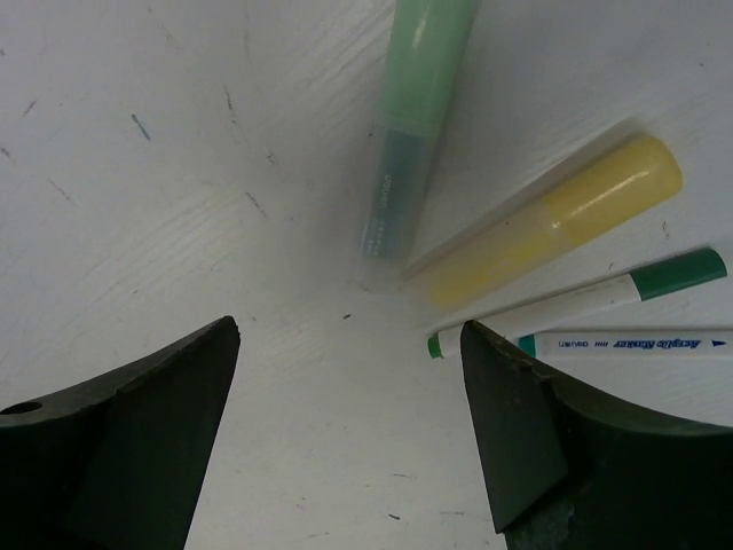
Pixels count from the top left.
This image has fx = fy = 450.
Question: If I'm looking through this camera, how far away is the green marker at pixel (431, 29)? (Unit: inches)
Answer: 5.9 inches.

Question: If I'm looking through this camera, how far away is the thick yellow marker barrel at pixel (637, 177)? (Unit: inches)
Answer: 6.0 inches.

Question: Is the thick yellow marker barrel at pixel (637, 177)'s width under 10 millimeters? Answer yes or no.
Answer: No.

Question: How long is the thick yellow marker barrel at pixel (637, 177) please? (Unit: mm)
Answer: 104 millimeters.

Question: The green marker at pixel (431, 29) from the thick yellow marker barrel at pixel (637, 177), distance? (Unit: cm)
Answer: 8.7 centimeters.

